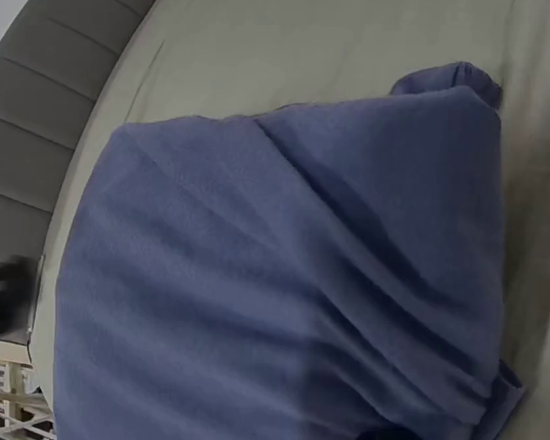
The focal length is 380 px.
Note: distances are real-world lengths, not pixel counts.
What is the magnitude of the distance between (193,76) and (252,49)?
0.092 meters

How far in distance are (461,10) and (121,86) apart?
0.655 metres

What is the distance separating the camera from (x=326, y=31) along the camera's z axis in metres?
0.191

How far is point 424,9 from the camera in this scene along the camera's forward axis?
0.144 metres

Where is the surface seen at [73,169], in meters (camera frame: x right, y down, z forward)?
(-0.453, -0.123, 0.782)

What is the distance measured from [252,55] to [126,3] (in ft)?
3.507

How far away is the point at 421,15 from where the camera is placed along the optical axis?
14.4cm

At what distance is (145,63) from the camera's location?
55.5cm

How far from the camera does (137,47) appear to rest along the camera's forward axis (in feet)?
2.401

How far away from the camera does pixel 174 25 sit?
20.19 inches

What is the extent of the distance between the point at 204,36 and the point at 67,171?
69.7 cm

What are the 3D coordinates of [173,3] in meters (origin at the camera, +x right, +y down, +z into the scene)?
(-0.219, -0.416, 0.658)

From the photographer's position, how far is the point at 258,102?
212 millimetres

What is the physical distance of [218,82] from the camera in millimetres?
271

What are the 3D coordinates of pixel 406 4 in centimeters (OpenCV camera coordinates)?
(5.4, -10.4, 15.3)

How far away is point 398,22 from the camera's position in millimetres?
153
